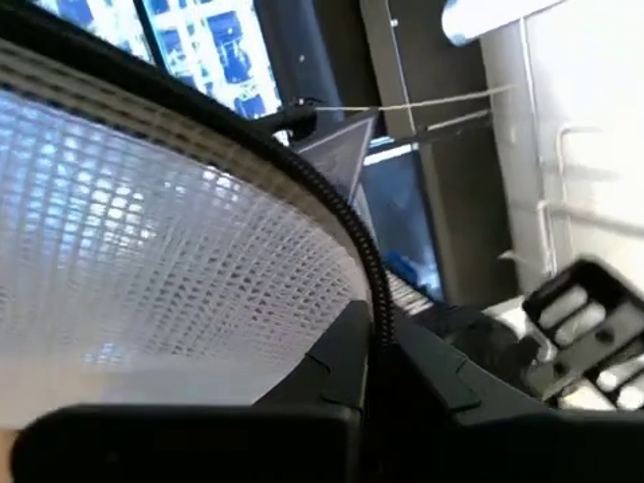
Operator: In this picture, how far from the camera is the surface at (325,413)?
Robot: That's 3.5 centimetres.
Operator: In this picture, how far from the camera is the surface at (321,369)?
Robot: That's 6.8 centimetres.
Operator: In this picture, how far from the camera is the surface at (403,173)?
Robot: That's 304.3 centimetres.
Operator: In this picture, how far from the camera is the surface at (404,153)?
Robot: That's 301.0 centimetres.
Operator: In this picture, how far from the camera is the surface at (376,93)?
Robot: That's 296.1 centimetres.
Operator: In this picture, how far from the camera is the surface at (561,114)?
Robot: That's 235.9 centimetres.
